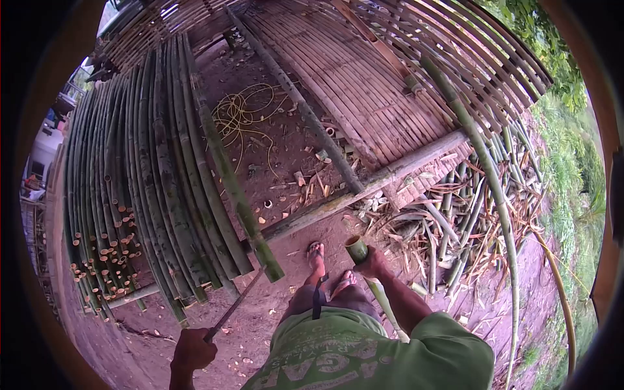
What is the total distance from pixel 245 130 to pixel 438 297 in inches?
75.55

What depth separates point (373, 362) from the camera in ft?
0.61

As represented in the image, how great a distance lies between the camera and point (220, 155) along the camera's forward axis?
0.70 m

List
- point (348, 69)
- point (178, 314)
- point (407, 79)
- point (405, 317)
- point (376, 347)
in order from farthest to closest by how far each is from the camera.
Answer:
point (348, 69)
point (407, 79)
point (178, 314)
point (405, 317)
point (376, 347)

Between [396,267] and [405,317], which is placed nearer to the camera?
[405,317]

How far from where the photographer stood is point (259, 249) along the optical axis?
63.4cm

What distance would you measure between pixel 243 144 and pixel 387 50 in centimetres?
115.8

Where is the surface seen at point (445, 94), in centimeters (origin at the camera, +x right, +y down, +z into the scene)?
(51.1, -40.5, 60.8)

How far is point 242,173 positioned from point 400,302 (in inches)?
49.40

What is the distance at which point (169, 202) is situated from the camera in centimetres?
65.1

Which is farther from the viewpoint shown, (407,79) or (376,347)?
(407,79)

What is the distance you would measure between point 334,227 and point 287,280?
46.9 cm

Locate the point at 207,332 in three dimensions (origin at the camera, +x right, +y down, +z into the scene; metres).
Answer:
(-0.221, 0.275, 0.287)

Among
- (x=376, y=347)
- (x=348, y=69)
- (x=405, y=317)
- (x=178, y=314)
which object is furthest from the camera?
(x=348, y=69)

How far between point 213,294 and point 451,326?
1.42m

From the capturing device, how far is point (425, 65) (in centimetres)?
61.0

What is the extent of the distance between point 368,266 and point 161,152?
95.9 centimetres

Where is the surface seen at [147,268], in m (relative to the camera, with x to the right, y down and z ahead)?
(-1.456, 0.619, 1.152)

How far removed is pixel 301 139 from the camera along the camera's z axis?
4.484 ft

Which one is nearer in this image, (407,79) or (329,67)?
(407,79)

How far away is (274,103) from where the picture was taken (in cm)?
143.1

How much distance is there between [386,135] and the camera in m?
0.75

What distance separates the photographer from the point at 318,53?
85.1 cm
